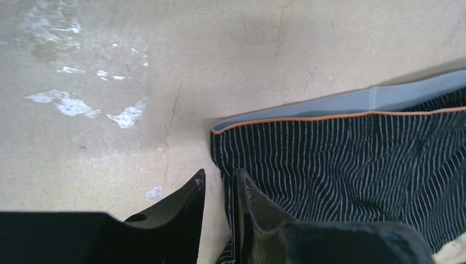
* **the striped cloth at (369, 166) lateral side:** right
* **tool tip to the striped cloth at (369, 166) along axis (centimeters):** 5.2
